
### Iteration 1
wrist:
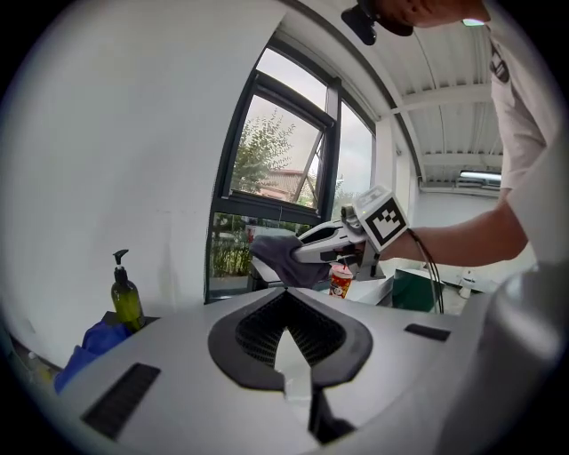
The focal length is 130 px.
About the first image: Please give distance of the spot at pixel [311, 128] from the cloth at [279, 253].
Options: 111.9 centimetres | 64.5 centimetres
111.9 centimetres
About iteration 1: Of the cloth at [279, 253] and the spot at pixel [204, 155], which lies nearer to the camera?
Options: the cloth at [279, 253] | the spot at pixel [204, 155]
the cloth at [279, 253]

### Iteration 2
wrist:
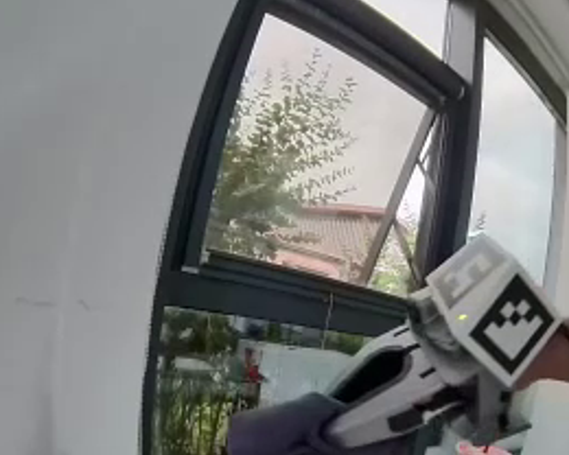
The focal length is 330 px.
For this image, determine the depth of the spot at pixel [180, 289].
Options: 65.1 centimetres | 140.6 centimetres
65.1 centimetres
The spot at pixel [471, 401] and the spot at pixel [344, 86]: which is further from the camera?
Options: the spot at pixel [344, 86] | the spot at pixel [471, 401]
the spot at pixel [344, 86]
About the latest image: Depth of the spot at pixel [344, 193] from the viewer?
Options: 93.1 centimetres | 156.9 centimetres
93.1 centimetres
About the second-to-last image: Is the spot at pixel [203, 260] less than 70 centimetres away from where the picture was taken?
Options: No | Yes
Yes
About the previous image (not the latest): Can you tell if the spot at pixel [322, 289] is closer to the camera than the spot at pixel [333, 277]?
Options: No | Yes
No
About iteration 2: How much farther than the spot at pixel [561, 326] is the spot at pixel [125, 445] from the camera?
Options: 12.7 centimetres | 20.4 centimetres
12.7 centimetres
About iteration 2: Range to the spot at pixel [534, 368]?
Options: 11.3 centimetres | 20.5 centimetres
20.5 centimetres
